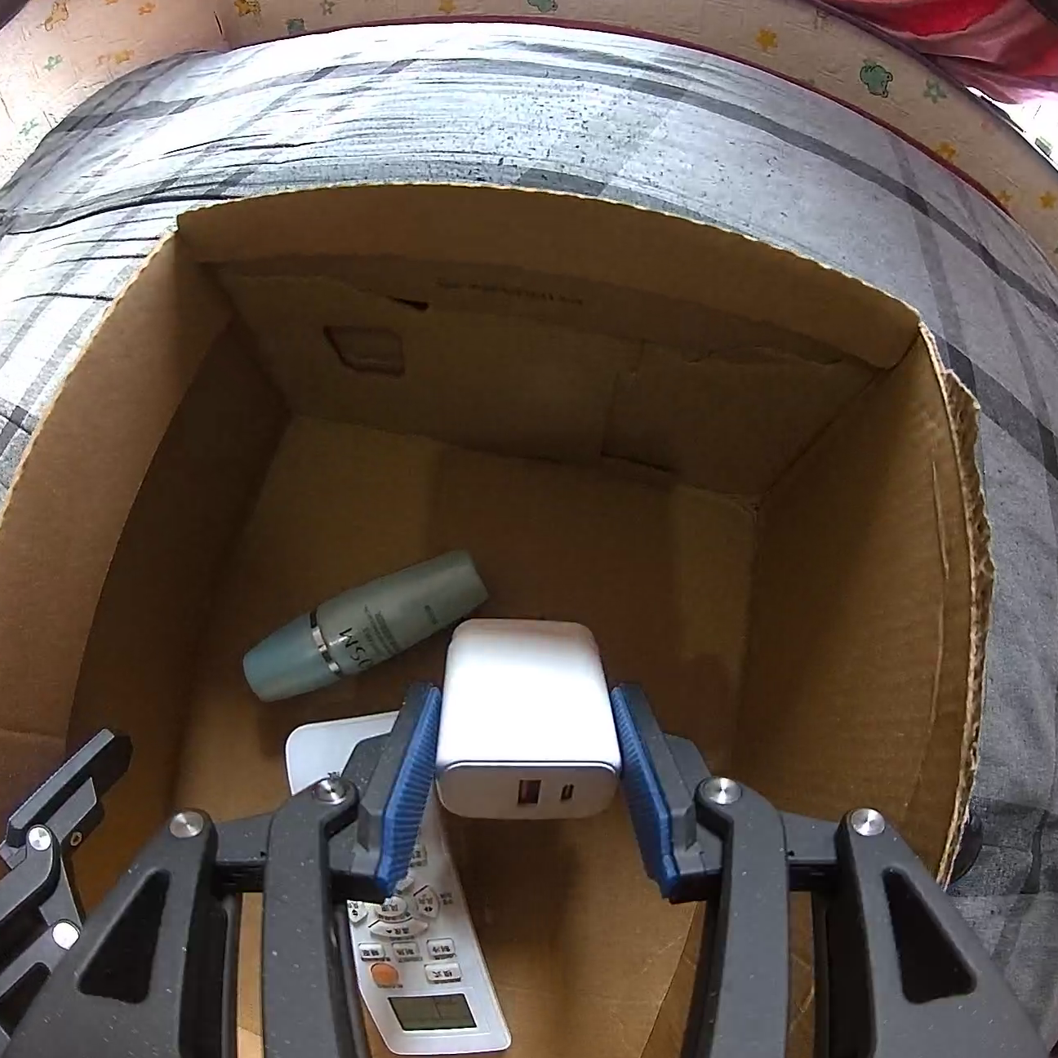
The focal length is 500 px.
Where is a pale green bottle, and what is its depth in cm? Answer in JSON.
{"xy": [366, 629], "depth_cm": 15.0}
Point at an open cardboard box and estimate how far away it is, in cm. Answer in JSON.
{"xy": [864, 621], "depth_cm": 10.3}
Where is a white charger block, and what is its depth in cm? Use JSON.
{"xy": [525, 711], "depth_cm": 10.7}
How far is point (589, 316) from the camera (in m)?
0.121
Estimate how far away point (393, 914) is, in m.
0.125
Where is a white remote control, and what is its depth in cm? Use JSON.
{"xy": [415, 972], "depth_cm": 12.2}
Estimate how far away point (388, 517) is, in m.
0.188
